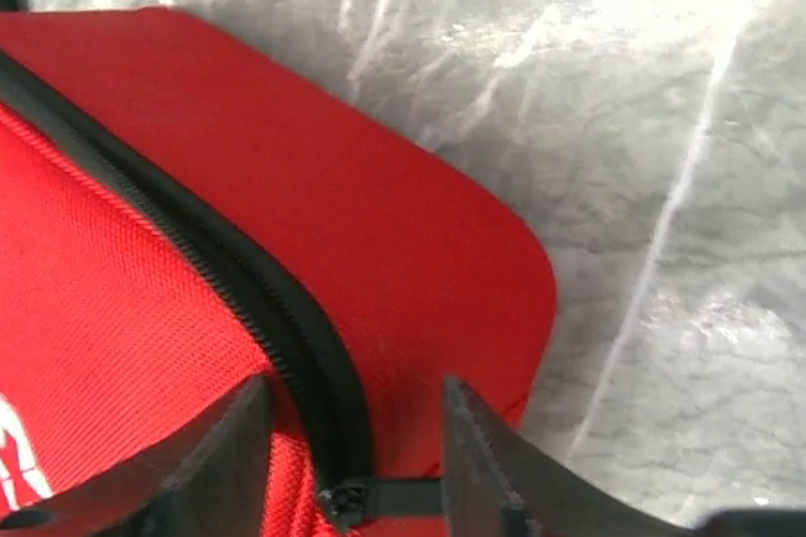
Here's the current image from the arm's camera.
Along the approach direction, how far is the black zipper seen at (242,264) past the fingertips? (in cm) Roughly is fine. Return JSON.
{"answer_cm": 2}
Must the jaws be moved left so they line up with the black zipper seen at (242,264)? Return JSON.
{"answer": true}
